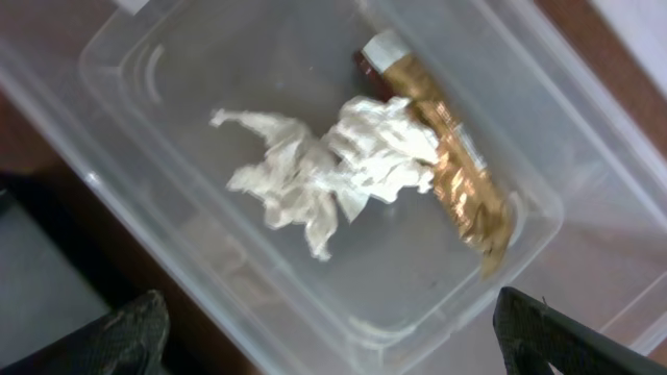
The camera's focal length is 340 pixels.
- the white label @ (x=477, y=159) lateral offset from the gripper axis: 9 cm right
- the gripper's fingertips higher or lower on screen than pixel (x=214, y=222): lower
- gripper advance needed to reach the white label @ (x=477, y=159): 14 cm
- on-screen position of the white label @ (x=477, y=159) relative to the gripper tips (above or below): above
